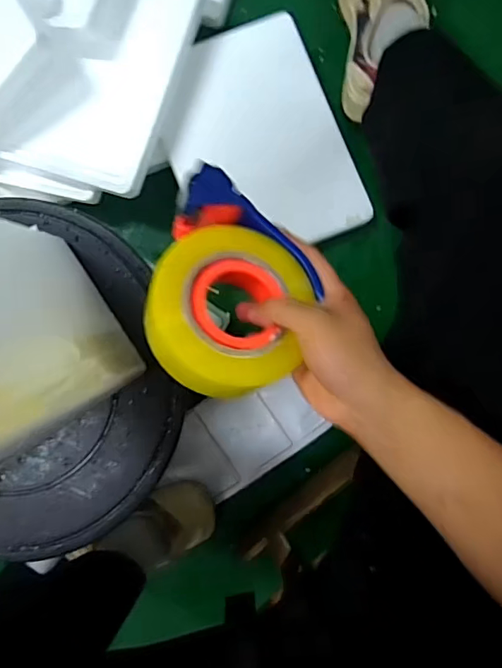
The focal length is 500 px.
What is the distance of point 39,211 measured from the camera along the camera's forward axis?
1.702 feet

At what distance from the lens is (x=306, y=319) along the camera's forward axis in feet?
1.210

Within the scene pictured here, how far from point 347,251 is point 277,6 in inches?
16.37

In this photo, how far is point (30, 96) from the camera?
2.180 feet

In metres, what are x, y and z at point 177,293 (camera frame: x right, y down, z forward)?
(-0.053, -0.030, 0.361)

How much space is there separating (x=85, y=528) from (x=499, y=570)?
0.398 m

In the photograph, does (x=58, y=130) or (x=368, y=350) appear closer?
(x=368, y=350)

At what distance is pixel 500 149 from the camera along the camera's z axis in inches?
16.92

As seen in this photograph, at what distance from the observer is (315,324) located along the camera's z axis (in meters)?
0.367

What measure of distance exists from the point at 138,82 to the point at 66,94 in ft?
0.388

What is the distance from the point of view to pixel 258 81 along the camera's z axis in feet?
2.418

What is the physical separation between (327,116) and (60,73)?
0.388 m

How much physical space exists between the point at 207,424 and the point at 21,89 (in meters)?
0.553

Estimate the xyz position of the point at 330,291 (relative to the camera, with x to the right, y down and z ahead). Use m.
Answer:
(0.061, -0.034, 0.389)

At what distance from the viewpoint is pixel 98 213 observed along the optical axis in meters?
0.818

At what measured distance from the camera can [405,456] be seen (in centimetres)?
35.7

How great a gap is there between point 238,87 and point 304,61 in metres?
0.109

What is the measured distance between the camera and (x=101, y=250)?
1.756 ft

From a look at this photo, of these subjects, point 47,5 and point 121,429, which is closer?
point 121,429

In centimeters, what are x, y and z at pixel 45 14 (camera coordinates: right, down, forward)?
(-28.1, -43.7, 64.4)

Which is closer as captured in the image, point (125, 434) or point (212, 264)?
point (212, 264)

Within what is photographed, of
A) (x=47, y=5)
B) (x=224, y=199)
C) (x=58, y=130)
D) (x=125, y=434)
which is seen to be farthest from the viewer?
(x=58, y=130)

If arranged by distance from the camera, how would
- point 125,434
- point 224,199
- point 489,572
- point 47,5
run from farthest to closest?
point 47,5
point 125,434
point 224,199
point 489,572
